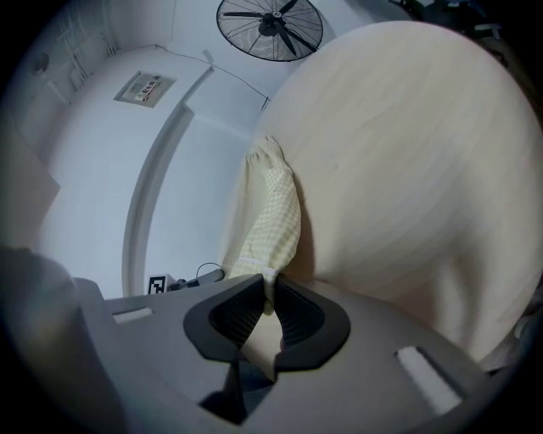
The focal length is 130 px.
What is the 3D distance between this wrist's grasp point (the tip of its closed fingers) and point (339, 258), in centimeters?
6.9

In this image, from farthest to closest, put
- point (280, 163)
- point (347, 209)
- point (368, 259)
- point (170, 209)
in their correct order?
point (170, 209) → point (280, 163) → point (347, 209) → point (368, 259)

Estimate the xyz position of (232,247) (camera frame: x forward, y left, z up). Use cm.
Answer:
(39.3, 12.7, -11.2)

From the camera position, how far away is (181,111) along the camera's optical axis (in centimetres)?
90.6

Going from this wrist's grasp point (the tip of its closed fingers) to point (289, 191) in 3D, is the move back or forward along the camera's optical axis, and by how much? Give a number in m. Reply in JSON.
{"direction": "forward", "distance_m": 0.050}

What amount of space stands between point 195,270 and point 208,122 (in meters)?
1.459

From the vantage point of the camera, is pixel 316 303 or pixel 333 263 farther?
pixel 333 263

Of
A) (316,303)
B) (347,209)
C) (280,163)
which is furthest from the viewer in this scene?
(280,163)

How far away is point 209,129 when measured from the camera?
107.8cm

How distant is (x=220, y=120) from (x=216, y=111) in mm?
111

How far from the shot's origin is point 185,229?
99.2 centimetres

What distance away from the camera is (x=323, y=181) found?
0.138m

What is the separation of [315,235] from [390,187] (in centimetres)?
8.6

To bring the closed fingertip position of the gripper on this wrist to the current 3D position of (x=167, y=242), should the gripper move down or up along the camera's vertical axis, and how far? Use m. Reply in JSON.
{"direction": "down", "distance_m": 0.197}

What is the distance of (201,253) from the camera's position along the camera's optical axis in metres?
1.053

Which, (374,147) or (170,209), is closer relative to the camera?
(374,147)

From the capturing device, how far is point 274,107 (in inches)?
17.32

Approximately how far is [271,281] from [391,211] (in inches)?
4.33

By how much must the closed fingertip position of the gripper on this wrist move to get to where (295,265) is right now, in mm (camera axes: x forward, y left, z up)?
(45, -36, -13)

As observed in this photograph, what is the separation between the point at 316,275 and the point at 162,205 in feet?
4.134

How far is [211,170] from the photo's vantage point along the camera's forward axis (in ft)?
3.629

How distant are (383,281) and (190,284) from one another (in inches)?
12.81

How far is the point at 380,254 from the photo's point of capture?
76 mm

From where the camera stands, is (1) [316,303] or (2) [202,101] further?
(2) [202,101]

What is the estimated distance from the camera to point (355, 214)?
103mm

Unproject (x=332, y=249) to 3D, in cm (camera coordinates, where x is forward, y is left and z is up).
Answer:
(11.5, -5.7, -3.5)

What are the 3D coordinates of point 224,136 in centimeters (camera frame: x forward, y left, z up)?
(115.8, 49.4, 79.2)
